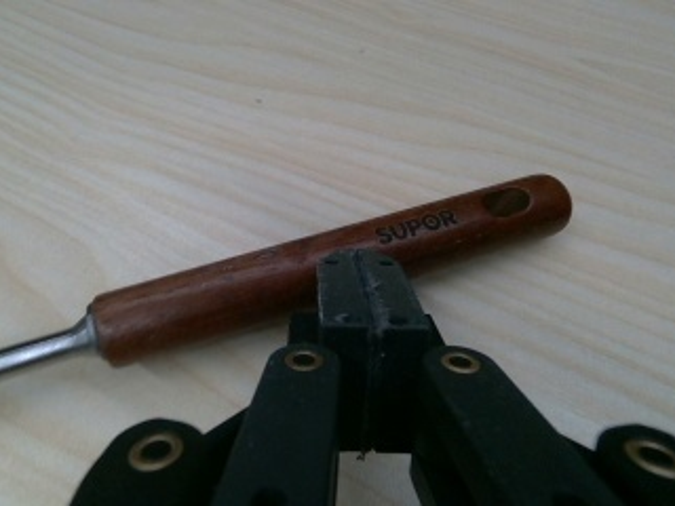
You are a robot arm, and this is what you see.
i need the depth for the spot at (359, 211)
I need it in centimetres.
14.0

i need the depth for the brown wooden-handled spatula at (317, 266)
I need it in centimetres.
8.9

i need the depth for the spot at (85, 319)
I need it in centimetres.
9.8

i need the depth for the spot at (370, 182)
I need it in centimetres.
14.7

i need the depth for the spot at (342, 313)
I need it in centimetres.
7.6

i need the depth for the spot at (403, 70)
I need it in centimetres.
17.8

